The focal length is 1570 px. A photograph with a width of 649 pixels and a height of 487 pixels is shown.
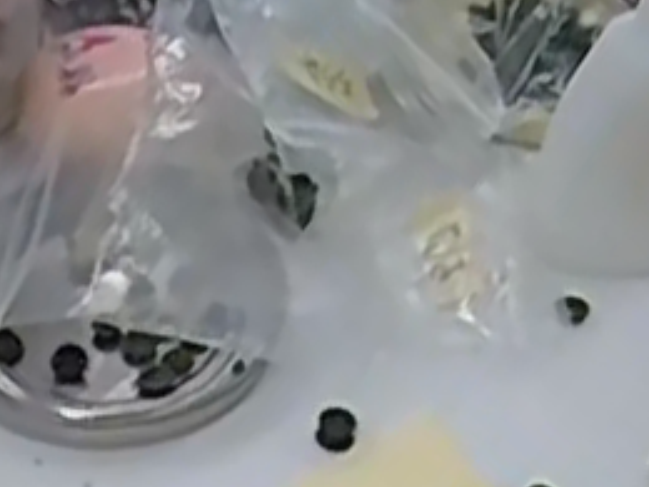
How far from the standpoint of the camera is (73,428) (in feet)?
1.119

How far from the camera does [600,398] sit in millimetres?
358

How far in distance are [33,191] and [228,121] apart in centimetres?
4.8

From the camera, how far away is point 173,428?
0.343 metres

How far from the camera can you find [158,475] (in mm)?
334

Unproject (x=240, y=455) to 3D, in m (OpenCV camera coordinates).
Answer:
(-0.018, 0.046, 0.340)

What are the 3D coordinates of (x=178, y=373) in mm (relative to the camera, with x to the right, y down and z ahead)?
(-32, 29, 353)

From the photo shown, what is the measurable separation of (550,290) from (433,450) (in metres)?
0.058

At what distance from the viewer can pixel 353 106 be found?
1.285 feet

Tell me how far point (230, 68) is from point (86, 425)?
3.43 inches

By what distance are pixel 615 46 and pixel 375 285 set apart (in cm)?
8.0

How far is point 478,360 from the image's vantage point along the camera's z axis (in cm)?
35.8

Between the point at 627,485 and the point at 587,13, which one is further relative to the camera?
the point at 587,13

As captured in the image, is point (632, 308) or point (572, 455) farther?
point (632, 308)

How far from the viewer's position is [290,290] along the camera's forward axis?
36.9cm

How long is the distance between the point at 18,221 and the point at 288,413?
0.249ft

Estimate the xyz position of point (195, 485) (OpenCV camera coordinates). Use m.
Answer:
(-0.027, 0.051, 0.333)

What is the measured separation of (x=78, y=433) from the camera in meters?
0.340

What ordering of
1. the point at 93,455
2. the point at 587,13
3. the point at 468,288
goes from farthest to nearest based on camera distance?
1. the point at 587,13
2. the point at 468,288
3. the point at 93,455

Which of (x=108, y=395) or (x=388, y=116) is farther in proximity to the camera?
(x=388, y=116)

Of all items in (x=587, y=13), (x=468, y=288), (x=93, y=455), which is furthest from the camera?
(x=587, y=13)

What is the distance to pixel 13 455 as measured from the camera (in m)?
0.335

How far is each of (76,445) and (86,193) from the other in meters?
0.058
